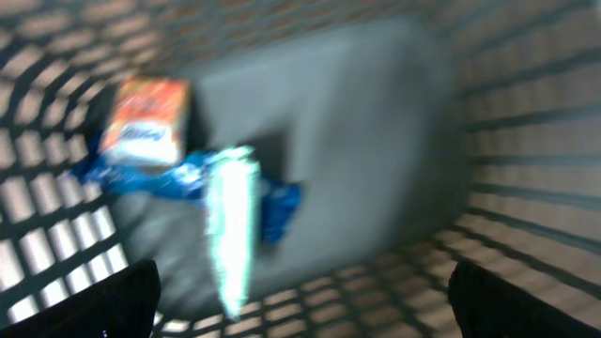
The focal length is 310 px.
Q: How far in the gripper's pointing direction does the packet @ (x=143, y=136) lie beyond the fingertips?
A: 15.6 cm
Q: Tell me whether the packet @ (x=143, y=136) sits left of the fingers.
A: Yes
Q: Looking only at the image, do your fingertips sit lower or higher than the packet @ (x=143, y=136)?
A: Lower
